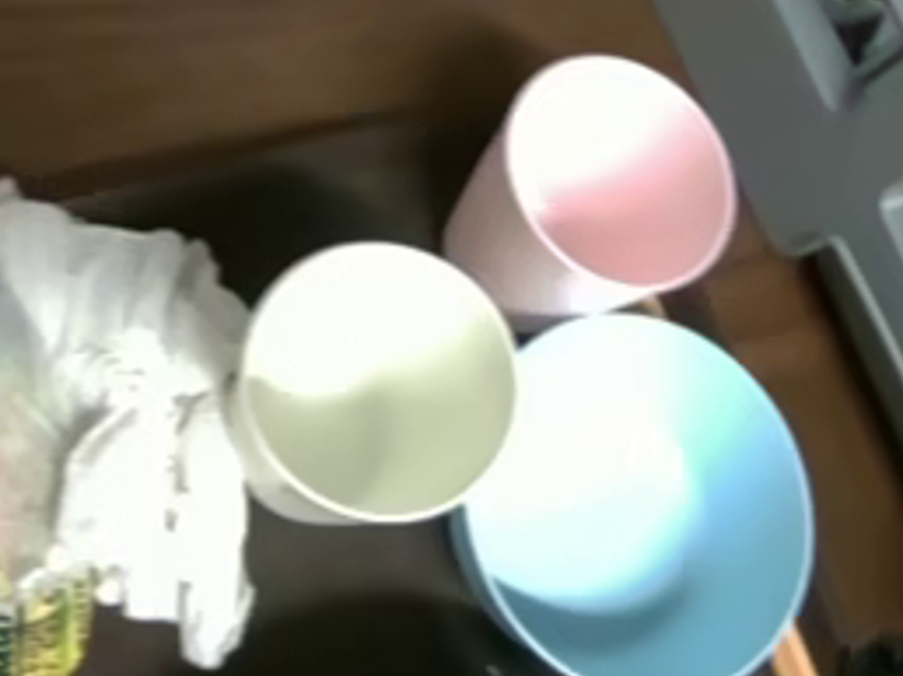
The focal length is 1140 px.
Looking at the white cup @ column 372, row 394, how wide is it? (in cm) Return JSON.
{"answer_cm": 7.6}
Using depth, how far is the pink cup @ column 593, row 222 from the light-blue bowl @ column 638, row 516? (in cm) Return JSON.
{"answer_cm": 10.4}
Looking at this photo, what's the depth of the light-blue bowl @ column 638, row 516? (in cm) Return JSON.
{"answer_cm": 39.6}
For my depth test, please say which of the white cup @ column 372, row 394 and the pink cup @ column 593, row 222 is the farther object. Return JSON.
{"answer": "pink cup"}
